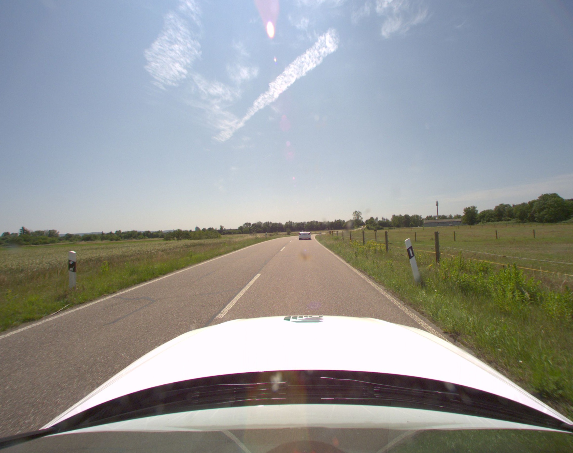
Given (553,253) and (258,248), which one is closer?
(553,253)

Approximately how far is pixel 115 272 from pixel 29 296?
10.2ft

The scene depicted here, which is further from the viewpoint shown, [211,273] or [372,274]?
[211,273]

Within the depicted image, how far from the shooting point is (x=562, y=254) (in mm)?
11274

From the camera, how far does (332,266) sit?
9.34m

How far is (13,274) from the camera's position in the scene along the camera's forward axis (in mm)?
9791

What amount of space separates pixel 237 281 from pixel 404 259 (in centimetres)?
679

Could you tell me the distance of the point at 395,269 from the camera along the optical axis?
7.08 metres

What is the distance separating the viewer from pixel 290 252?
15.1 meters

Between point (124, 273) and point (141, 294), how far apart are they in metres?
2.69

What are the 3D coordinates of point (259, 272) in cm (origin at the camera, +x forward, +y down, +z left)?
(829, 158, 91)

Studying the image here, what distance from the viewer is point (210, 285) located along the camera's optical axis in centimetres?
661

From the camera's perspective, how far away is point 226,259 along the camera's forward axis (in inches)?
492

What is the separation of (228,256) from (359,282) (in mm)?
9135

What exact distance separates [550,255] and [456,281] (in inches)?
464

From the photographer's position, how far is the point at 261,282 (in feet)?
22.2

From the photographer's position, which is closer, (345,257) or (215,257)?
(345,257)

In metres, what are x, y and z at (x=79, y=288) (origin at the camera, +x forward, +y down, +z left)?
(5.96, 1.45, 4.88)

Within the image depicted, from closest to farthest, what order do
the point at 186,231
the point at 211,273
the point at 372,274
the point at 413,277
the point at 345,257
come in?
the point at 413,277, the point at 372,274, the point at 211,273, the point at 345,257, the point at 186,231

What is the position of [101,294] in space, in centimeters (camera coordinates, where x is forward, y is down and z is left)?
(610, 163, 450)

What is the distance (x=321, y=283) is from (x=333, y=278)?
0.80 metres

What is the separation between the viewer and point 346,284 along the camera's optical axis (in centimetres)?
617

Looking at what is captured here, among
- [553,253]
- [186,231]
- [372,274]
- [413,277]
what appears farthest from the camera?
[186,231]
